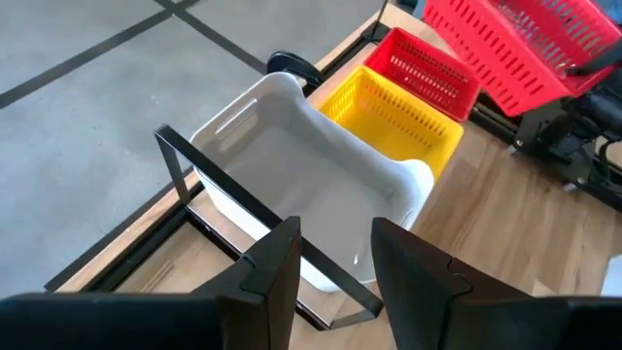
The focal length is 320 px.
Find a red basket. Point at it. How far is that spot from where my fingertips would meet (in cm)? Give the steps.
Where the fingertips would meet: pixel (342, 233), depth: about 11.0 cm
Red basket: pixel (431, 74), depth: about 49.5 cm
Forward = object depth - fingertip depth = 49.5 - 11.0 = 38.5 cm
Right of the fingertips: about 17.6 cm
Down from the fingertips: about -18.3 cm
Straight-line distance = sqrt(forward^2 + right^2 + down^2) = sqrt(38.5^2 + 17.6^2 + (-18.3)^2) = 46.1 cm
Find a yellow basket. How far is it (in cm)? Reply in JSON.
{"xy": [400, 125], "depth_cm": 44.0}
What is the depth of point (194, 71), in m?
1.609
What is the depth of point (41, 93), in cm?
139.4
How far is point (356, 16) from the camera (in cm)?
206.0
